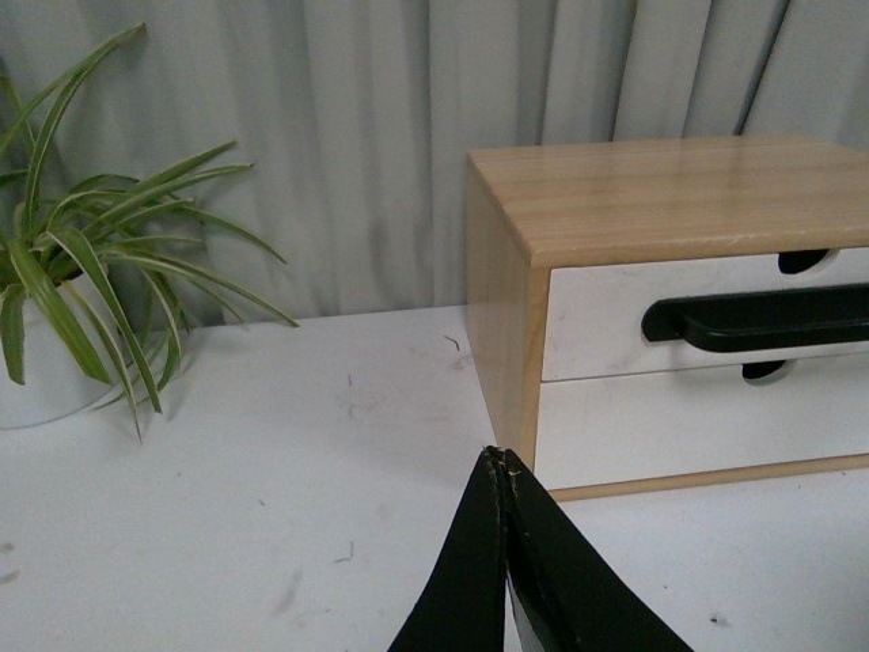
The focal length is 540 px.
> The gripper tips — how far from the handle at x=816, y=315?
Roughly 30.1 cm.
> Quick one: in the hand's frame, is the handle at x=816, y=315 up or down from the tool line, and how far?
7.8 cm down.
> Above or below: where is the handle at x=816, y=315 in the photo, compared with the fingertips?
Above.
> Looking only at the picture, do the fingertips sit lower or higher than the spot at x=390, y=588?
Higher.
